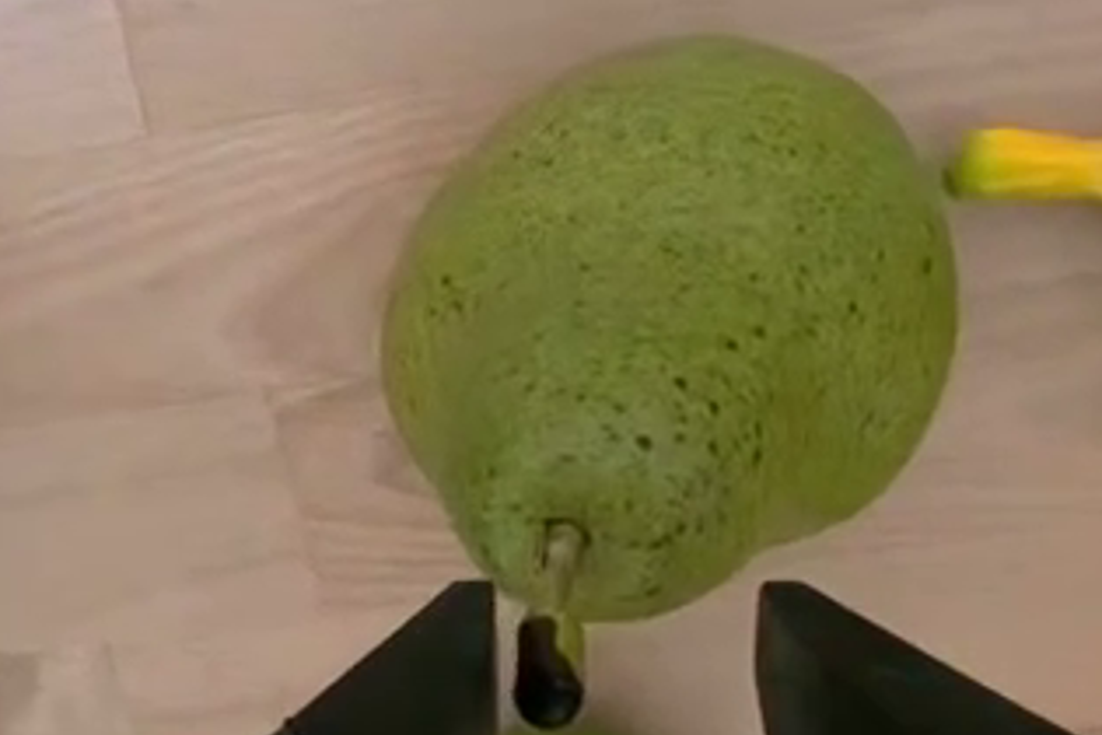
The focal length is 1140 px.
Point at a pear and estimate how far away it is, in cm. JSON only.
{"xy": [673, 316], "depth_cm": 12.2}
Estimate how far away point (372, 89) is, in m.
0.185
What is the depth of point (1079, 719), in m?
0.224
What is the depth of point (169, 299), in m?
0.199
